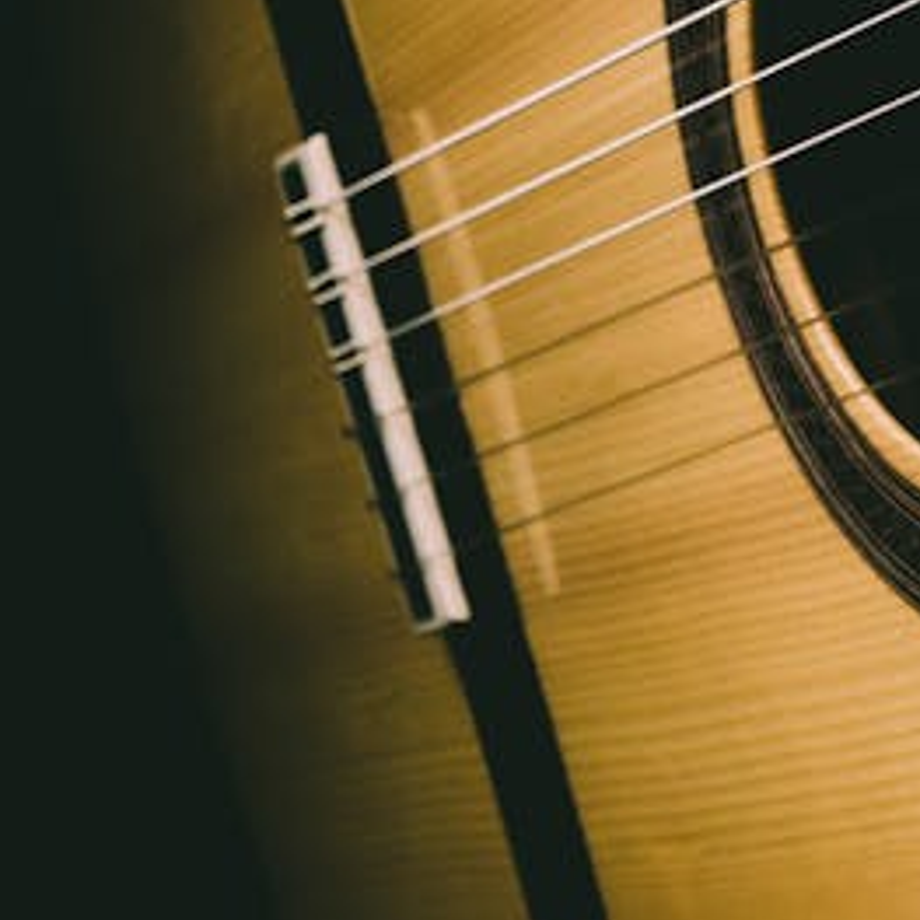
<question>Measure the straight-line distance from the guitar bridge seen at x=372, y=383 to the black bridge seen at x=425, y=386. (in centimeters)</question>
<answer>0.8 cm</answer>
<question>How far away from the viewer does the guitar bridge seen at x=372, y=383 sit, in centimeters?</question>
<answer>52.4 cm</answer>
